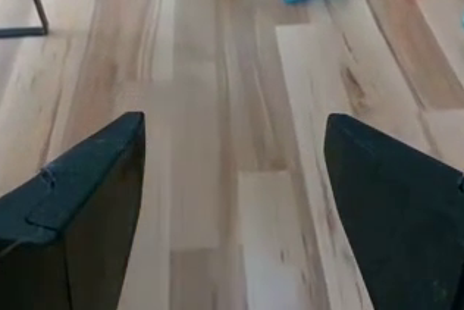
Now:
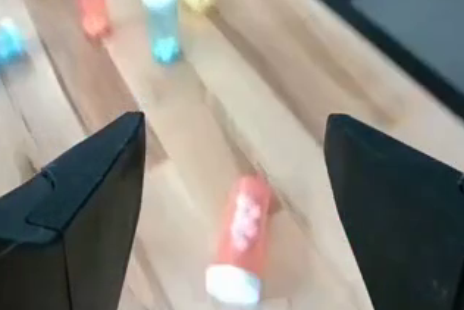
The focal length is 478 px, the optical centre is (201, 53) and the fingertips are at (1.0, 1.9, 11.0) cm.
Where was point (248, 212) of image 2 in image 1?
out of view
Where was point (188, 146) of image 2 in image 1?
out of view
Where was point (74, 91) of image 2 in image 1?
[387, 29]
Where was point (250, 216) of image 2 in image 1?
out of view
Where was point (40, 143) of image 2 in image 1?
[357, 59]
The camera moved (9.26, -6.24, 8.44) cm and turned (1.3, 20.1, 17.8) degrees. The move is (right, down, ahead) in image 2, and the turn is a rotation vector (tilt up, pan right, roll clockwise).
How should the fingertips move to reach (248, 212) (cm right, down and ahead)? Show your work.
Same point in image 1: out of view, so can't triangulate
Estimated depth ≈ 25.7 cm
Right of the camera = (x − centre x) × depth / focal length = (248 − 201) × 25.7 / 478 = 2.5 cm
Down from the camera = (y − centre y) × depth / focal length = (212 − 53) × 25.7 / 478 = 8.5 cm
Offset = (right, down, depth) − fingertips = (2.5, 8.5, 25.7) − (1.0, 1.9, 11.0) = (1.5, 6.6, 14.7) cm
Between the fingers? no
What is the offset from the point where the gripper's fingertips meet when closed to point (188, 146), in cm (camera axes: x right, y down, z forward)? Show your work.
Same point in image 1: out of view, so can't triangulate
Estimated depth ≈ 31.0 cm
Right of the camera = (x − centre x) × depth / focal length = (188 − 201) × 31.0 / 478 = -0.8 cm
Down from the camera = (y − centre y) × depth / focal length = (146 − 53) × 31.0 / 478 = 6.0 cm
Offset = (right, down, depth) − fingertips = (-0.8, 6.0, 31.0) − (1.0, 1.9, 11.0) = (-1.8, 4.1, 20.0) cm
Between the fingers? no
